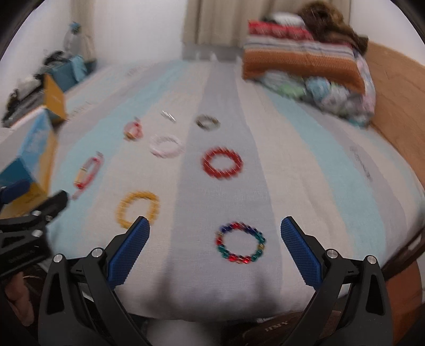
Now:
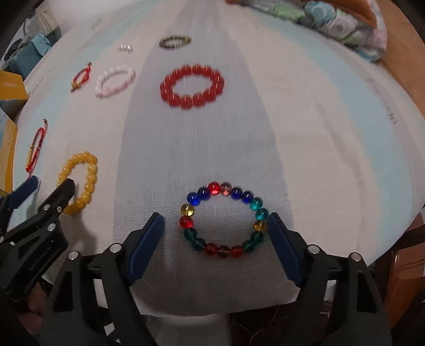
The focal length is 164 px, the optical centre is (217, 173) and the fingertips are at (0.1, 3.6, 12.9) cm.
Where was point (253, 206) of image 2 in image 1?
[257, 237]
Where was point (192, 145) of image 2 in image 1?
[223, 200]
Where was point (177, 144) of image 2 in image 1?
[214, 198]
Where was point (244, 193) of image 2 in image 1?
[253, 229]
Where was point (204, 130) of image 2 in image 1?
[230, 192]
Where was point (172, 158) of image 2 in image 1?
[211, 206]
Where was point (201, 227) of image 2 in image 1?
[227, 245]
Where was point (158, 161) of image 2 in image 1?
[202, 207]
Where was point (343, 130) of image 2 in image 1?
[320, 196]
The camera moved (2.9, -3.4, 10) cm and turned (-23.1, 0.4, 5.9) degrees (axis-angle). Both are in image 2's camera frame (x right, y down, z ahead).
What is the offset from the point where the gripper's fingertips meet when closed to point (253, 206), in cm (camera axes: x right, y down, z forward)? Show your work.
Same point in image 1: (257, 237)
Lens distortion: too large to triangulate
Depth ≈ 12.5 cm
Right of the camera = (x − centre x) × depth / focal length = (253 − 217) × 12.5 / 164 = 2.7 cm
Down from the camera = (y − centre y) × depth / focal length = (206 − 173) × 12.5 / 164 = 2.5 cm
Offset = (right, down, depth) − fingertips = (2.7, 2.5, 12.5) − (0.1, 3.6, 12.9) = (2.6, -1.1, -0.4) cm
Between the fingers? maybe
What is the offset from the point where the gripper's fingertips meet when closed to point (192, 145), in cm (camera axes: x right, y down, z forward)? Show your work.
Same point in image 1: (223, 200)
Lens distortion: small
Without the rotation = (223, 200) rotated by (23.1, -0.4, -5.9) degrees = (221, 132)
Shift in x = 221 − 192 = 29 px
Pixels from centre = 221 − 217 = 4 px
Depth = (focal length × move right − pixels from centre × move ahead) / shift = (164 × 2.9 − 4 × 10) / 29 = (475.6 − 40) / 29 = 435.6 / 29 = 15.0 cm
Right of the camera = (x − centre x) × depth / focal length = (192 − 217) × 15.0 / 164 = -2.3 cm
Down from the camera = (y − centre y) × depth / focal length = (145 − 173) × 15.0 / 164 = -2.6 cm
Offset = (right, down, depth) − fingertips = (-2.3, -2.6, 15.0) − (0.1, 3.6, 12.9) = (-2.4, -6.2, 2.1) cm
Between the fingers? no
